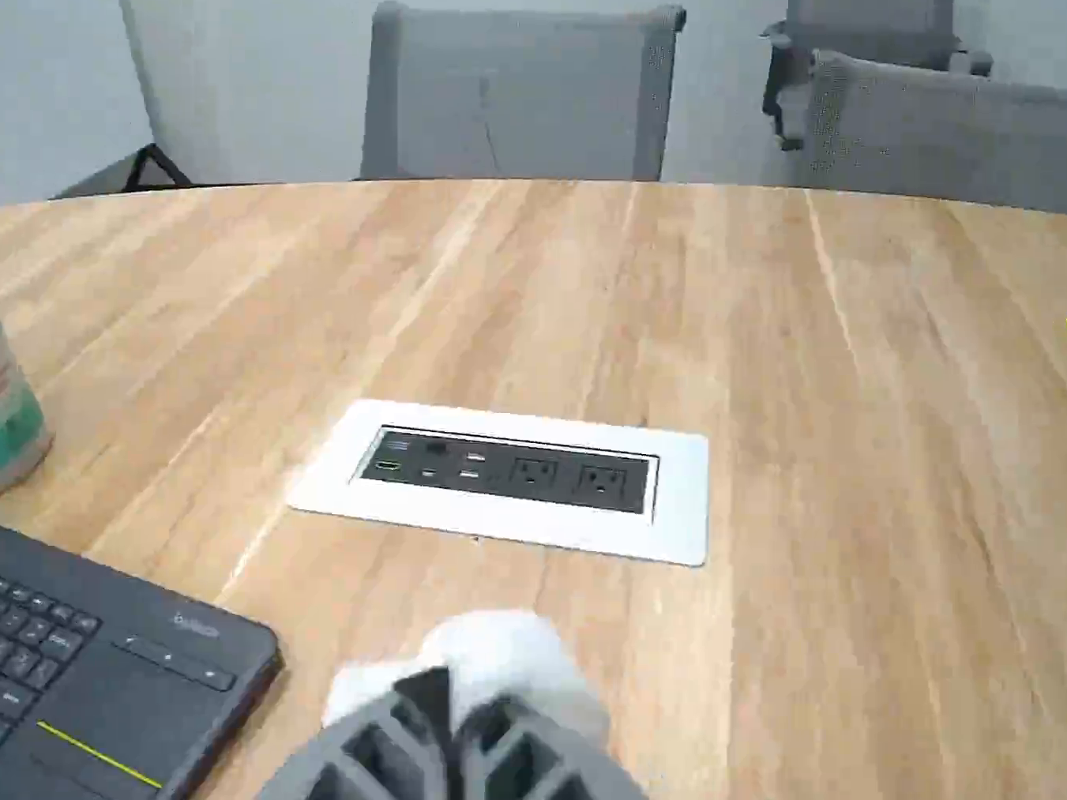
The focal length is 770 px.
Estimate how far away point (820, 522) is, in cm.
43.1
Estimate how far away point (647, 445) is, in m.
0.496
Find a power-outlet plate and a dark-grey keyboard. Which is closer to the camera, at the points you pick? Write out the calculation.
Power-outlet plate: pixel (568, 477), depth ≈ 47.6 cm
Dark-grey keyboard: pixel (62, 694), depth ≈ 35.0 cm
Depths: 35.0 < 47.6
Closer: dark-grey keyboard
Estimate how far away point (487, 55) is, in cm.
101.8
